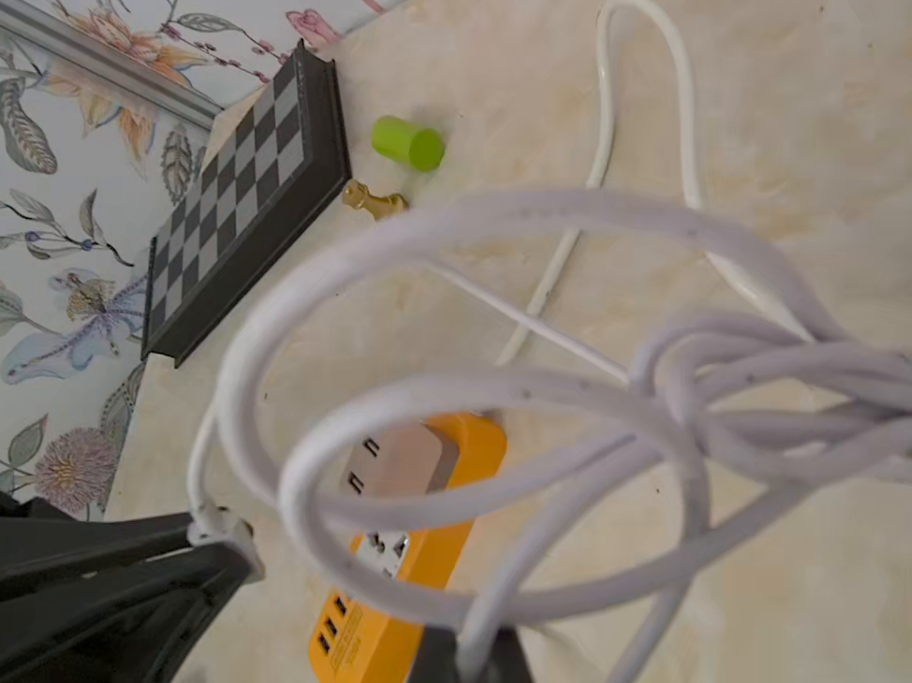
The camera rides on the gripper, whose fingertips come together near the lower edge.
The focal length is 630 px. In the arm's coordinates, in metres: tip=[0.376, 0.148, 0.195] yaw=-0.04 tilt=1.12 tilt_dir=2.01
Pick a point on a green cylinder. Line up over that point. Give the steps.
Green cylinder: at (401, 141)
Spot straight below the gripper: (832, 644)
Error right in the picture ≈ -0.202 m
Error up in the picture ≈ 0.287 m
Picture right, in the arm's axes = (cos(yaw), sin(yaw)) = (cos(-0.04), sin(-0.04)) = (0.999, -0.040)
Picture up, in the arm's axes = (-sin(yaw), cos(yaw)) = (0.040, 0.999)
Move = error right × picture right + error up × picture up = -0.202 × (0.999, -0.040) + 0.287 × (0.040, 0.999) = (-0.190, 0.295) m
Goal = tip + move = (0.376, 0.148) + (-0.190, 0.295) = (0.186, 0.443) m
Distance to move = √((-0.190)² + 0.295²) = 0.351 m
Lined up to begin with (within 0.02 m)? 0.351 ≥ 0.02, so no
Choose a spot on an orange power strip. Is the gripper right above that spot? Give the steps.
Orange power strip: at (357, 648)
Spot straight below the gripper: (832, 644)
Error right in the picture ≈ -0.221 m
Error up in the picture ≈ -0.007 m
Picture right, in the arm's axes = (cos(yaw), sin(yaw)) = (cos(-0.04), sin(-0.04)) = (0.999, -0.040)
Picture up, in the arm's axes = (-sin(yaw), cos(yaw)) = (0.040, 0.999)
Move = error right × picture right + error up × picture up = -0.221 × (0.999, -0.040) + (-0.007) × (0.040, 0.999) = (-0.221, 0.002) m
Goal = tip + move = (0.376, 0.148) + (-0.221, 0.002) = (0.155, 0.150) m
Distance to move = √((-0.221)² + 0.002²) = 0.221 m
Lined up (within 0.02 m)? 0.221 ≥ 0.02, so no
